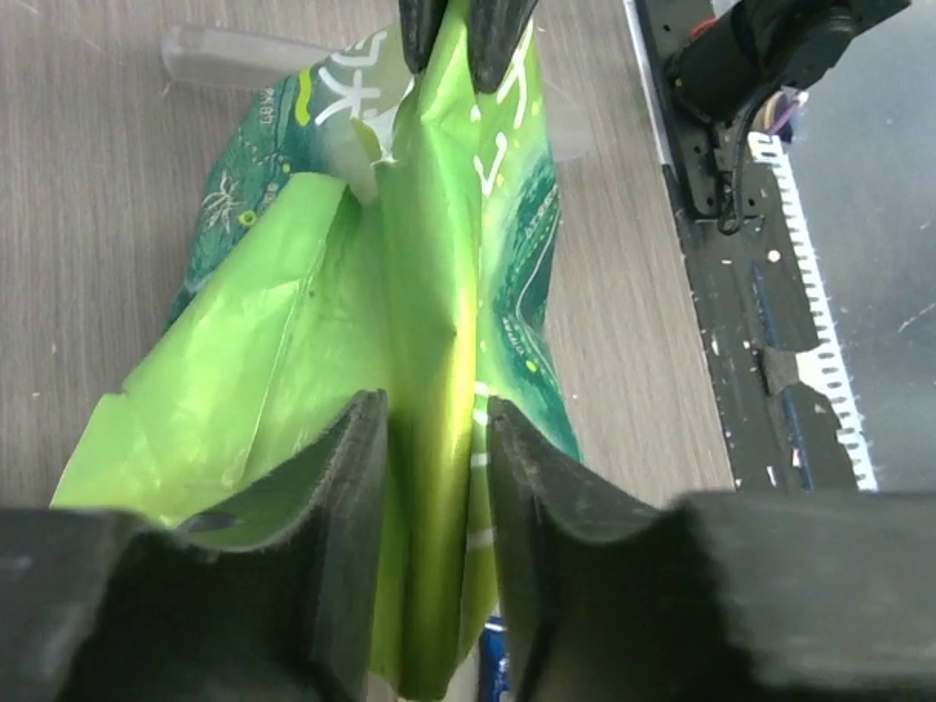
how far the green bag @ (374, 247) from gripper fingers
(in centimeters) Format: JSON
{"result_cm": 4.9}

